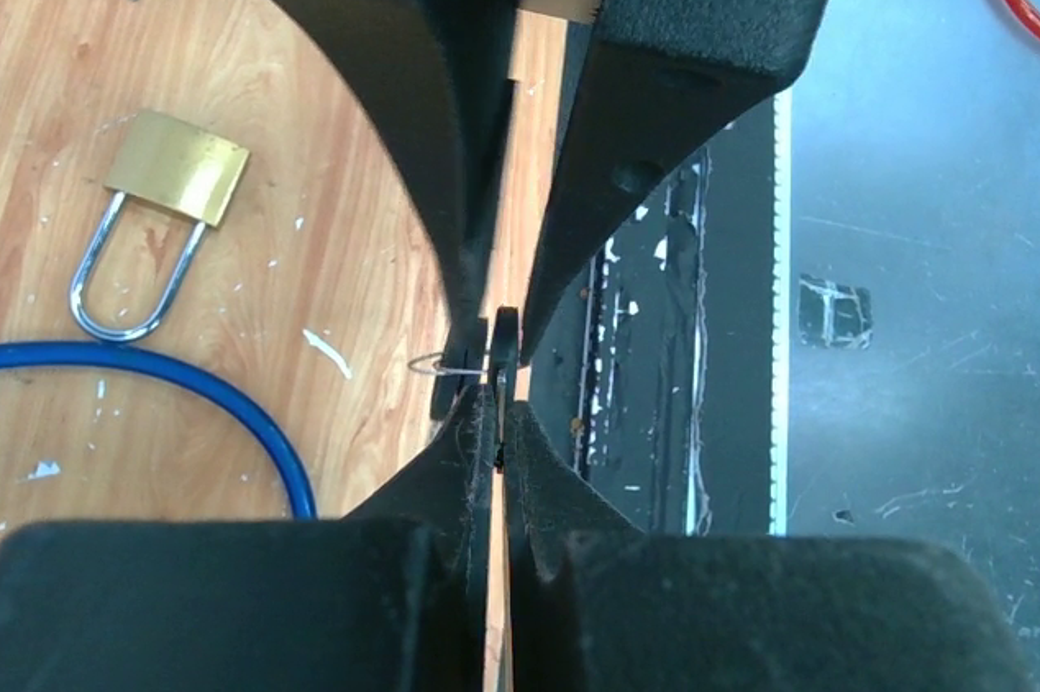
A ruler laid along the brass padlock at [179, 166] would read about 114mm.
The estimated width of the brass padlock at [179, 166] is 45mm.
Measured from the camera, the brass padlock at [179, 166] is 350mm away.
